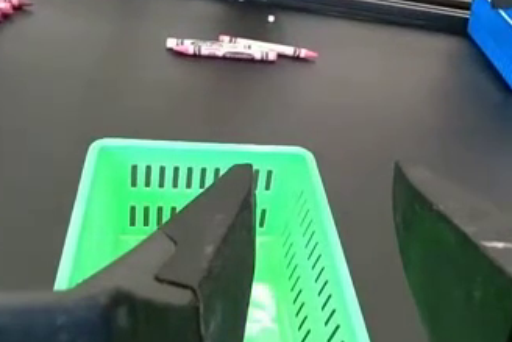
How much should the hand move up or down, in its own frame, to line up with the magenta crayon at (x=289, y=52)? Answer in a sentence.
The gripper's vertical error to the magenta crayon at (x=289, y=52), expressed in its own frame, is 6.2 centimeters down.

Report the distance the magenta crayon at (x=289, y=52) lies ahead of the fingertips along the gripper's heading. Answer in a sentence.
The gripper's remaining advance to be level with the magenta crayon at (x=289, y=52) is 36.6 centimeters.

